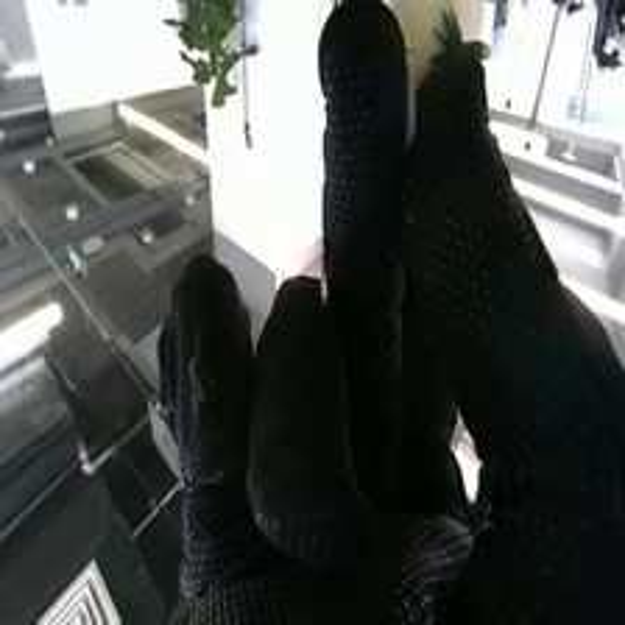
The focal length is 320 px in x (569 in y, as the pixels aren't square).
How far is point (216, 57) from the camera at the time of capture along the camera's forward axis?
2299 millimetres

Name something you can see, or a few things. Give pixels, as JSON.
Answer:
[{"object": "pale flower", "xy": [417, 32]}]

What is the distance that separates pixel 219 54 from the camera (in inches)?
89.87
